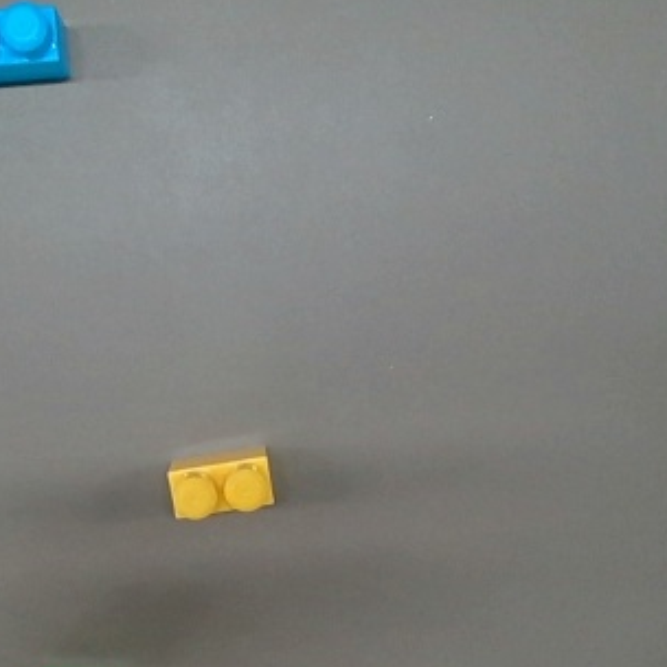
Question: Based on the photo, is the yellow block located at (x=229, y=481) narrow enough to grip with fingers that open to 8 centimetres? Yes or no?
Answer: Yes

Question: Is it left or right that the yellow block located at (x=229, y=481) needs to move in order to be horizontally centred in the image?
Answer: Right

